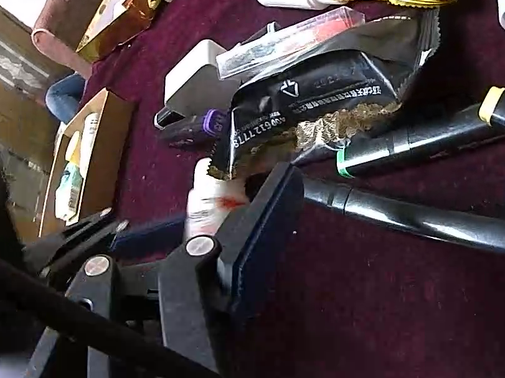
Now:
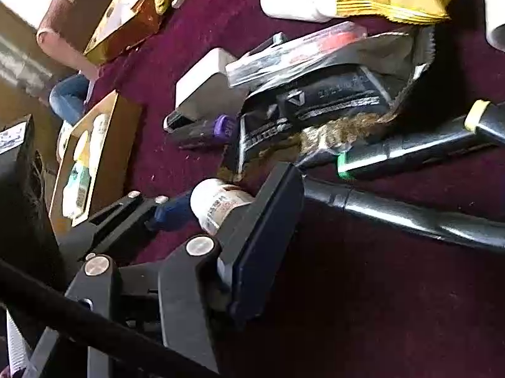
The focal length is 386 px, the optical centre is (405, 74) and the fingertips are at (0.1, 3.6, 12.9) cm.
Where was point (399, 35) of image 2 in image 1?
[401, 19]
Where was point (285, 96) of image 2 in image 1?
[278, 87]
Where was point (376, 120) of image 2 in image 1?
[378, 111]
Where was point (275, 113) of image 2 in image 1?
[268, 106]
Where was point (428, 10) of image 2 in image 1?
out of view
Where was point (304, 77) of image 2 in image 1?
[299, 66]
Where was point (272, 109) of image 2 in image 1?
[264, 102]
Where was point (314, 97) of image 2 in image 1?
[310, 87]
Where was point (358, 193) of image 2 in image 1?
[359, 192]
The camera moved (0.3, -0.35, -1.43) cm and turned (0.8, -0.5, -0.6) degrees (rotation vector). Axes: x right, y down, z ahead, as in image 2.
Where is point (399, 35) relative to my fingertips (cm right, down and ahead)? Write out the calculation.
Same point in image 1: (401, 19)
Lens distortion: small
Corrected for the turn = (401, 19) rotated by (-0.8, 0.5, 0.6) degrees = (405, 24)
Parallax in y = 24 − 35 = -11 px
Pixels from centre = 24 − 74 = -50 px
Depth = (focal length × move down − pixels from centre × move ahead) / parallax = (386 × (-0.35) − (-50) × (-1.43)) / (-11) = (-135.1 − 71.5) / (-11) = -206.6 / (-11) = 18.8 cm
Right of the camera = (x − centre x) × depth / focal length = (399 − 405) × 18.8 / 386 = -0.3 cm
Down from the camera = (y − centre y) × depth / focal length = (35 − 74) × 18.8 / 386 = -1.9 cm
Offset = (right, down, depth) − fingertips = (-0.3, -1.9, 18.8) − (0.1, 3.6, 12.9) = (-0.4, -5.5, 5.9) cm
Would closing now pinch that exact spot? no
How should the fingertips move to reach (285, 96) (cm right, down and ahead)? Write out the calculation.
Same point in image 1: (278, 87)
Lens distortion: small
Corrected for the turn = (278, 87) rotated by (-0.8, 0.5, 0.6) degrees = (281, 91)
Parallax in y = 91 − 96 = -5 px, too small to triangulate
Depth by eye ≈ 18.6 cm
Right of the camera ≈ -6.0 cm
Down from the camera ≈ 1.1 cm
Offset = (right, down, depth) − fingertips = (-6.0, 1.1, 18.6) − (0.1, 3.6, 12.9) = (-6.1, -2.5, 5.7) cm
Would closing now pinch that exact spot? no
